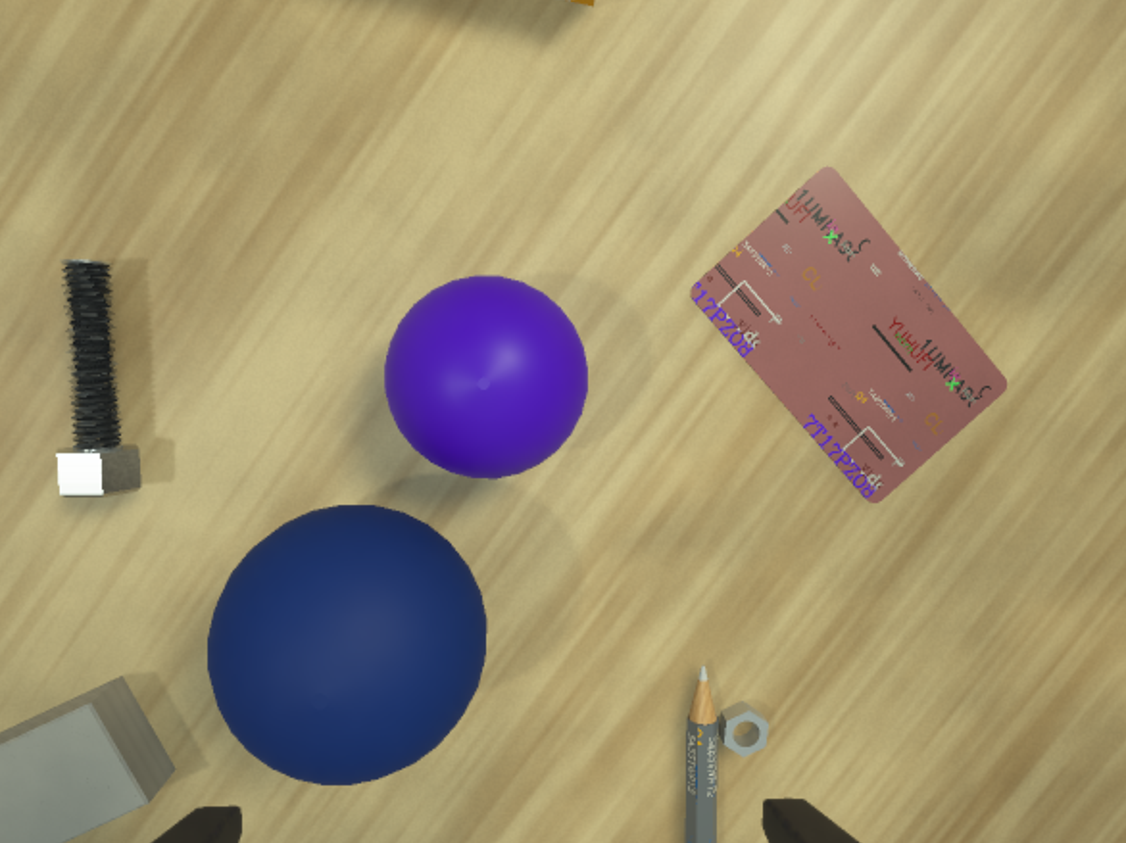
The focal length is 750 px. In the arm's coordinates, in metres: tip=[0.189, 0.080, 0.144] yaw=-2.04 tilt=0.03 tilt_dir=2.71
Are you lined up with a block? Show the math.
Block: pixel (43, 784)
Where the gripper would land: (508, 571)
Error right in the image ≈ -0.126 m
Error up in the image ≈ -0.054 m
Image right, in the arm's axes = (cos(yaw), sin(yaw)) = (cos(-2.04), sin(-2.04)) = (-0.452, -0.892)
Image up, in the arm's axes = (-sin(yaw), cos(yaw)) = (0.892, -0.452)
Move = error right × image right + error up × image up = -0.126 × (-0.452, -0.892) + (-0.054) × (0.892, -0.452) = (0.009, 0.137) m
Target = tip + move = (0.189, 0.080) + (0.009, 0.137) = (0.198, 0.217) m
Length of the move = √(0.009² + 0.137²) = 0.137 m
Lined up (within 0.02 m)? 0.137 ≥ 0.02, so no
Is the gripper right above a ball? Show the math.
Ball: pixel (346, 644)
Where the gripper would land: (508, 571)
Error right in the image ≈ -0.034 m
Error up in the image ≈ 0.005 m, ignoring height (the point only appears below the landing spot because of the viewpoint)
Image right, in the arm's axes = (cos(yaw), sin(yaw)) = (cos(-2.04), sin(-2.04)) = (-0.452, -0.892)
Image up, in the arm's axes = (-sin(yaw), cos(yaw)) = (0.892, -0.452)
Move = error right × image right + error up × image up = -0.034 × (-0.452, -0.892) + 0.005 × (0.892, -0.452) = (0.020, 0.028) m
Target = tip + move = (0.189, 0.080) + (0.020, 0.028) = (0.209, 0.108) m
Length of the move = √(0.020² + 0.028²) = 0.034 m
Lined up (within 0.02 m)? 0.034 ≥ 0.02, so no
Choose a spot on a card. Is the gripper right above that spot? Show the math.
Card: pixel (850, 335)
Where the gripper would land: (508, 571)
Error right in the image ≈ 0.098 m
Error up in the image ≈ 0.071 m
Image right, in the arm's axes = (cos(yaw), sin(yaw)) = (cos(-2.04), sin(-2.04)) = (-0.452, -0.892)
Image up, in the arm's axes = (-sin(yaw), cos(yaw)) = (0.892, -0.452)
Move = error right × image right + error up × image up = 0.098 × (-0.452, -0.892) + 0.071 × (0.892, -0.452) = (0.019, -0.120) m
Target = tip + move = (0.189, 0.080) + (0.019, -0.120) = (0.208, -0.040) m
Length of the move = √(0.019² + (-0.120)²) = 0.121 m
Lined up (within 0.02 m)? 0.121 ≥ 0.02, so no
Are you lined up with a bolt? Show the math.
Bolt: pixel (97, 406)
Where the gripper would land: (508, 571)
Error right in the image ≈ -0.109 m
Error up in the image ≈ 0.050 m
Image right, in the arm's axes = (cos(yaw), sin(yaw)) = (cos(-2.04), sin(-2.04)) = (-0.452, -0.892)
Image up, in the arm's axes = (-sin(yaw), cos(yaw)) = (0.892, -0.452)
Move = error right × image right + error up × image up = -0.109 × (-0.452, -0.892) + 0.050 × (0.892, -0.452) = (0.094, 0.075) m
Target = tip + move = (0.189, 0.080) + (0.094, 0.075) = (0.283, 0.155) m
Length of the move = √(0.094² + 0.075²) = 0.120 m
Lined up (within 0.02 m)? 0.120 ≥ 0.02, so no
